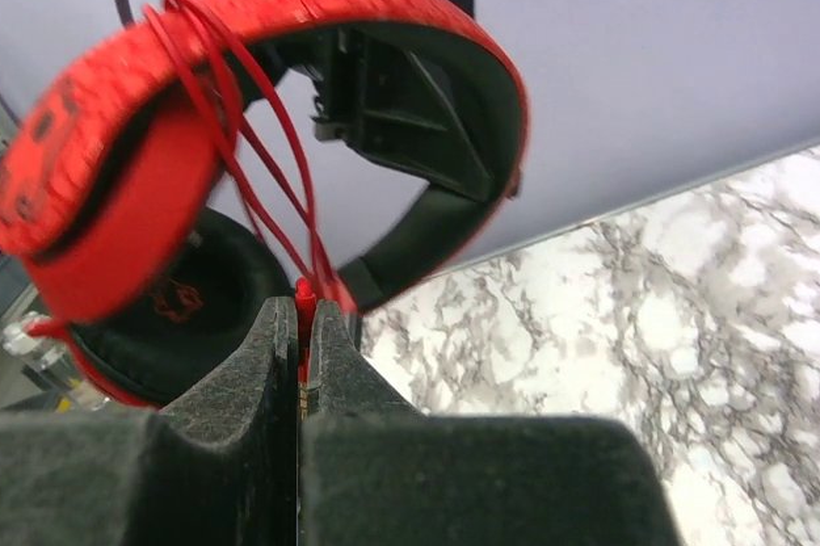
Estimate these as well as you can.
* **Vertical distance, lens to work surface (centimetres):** 48.9
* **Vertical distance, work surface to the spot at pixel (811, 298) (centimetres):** 0.0
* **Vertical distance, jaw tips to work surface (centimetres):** 41.0
